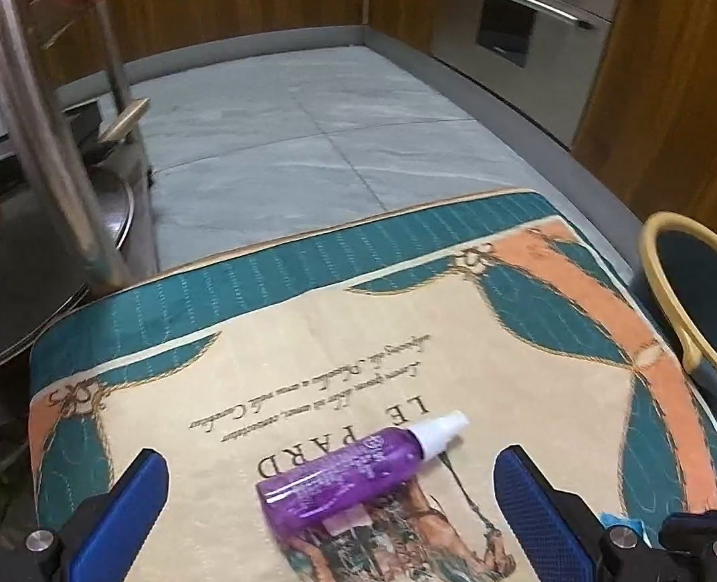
The spot at pixel [371, 156] and the spot at pixel [427, 245]: which one is nearer to the camera?
Answer: the spot at pixel [427, 245]
What depth would a depth sensor at the camera report for the spot at pixel [316, 132]? I need it in meters.
Answer: 0.933 m
Let me know the depth of the spot at pixel [666, 228]. I need it in meters.
Answer: 0.380 m
From where this photo was taken, how far away is the spot at pixel [83, 560]? I need it in meters.
Answer: 0.052 m
Checking: how far is the spot at pixel [210, 222] from my camera right now? I need it in meters.
Answer: 0.697 m
What's the camera's distance to the spot at pixel [146, 566]? I need it in meters.
Answer: 0.165 m
